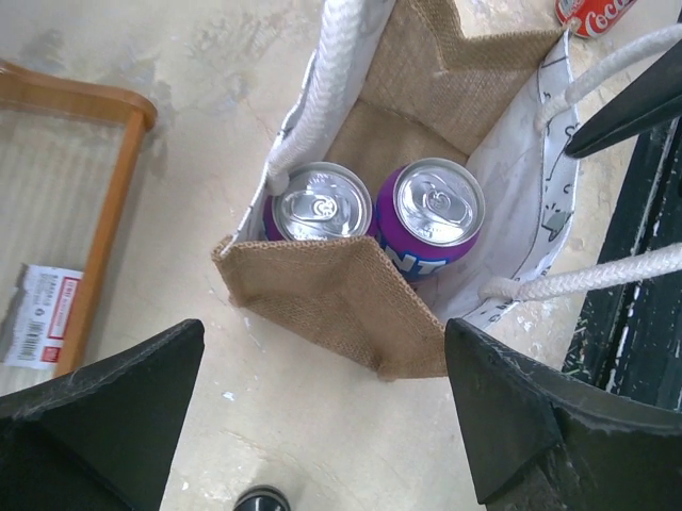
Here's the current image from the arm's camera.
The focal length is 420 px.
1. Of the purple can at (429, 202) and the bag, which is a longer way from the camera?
The bag.
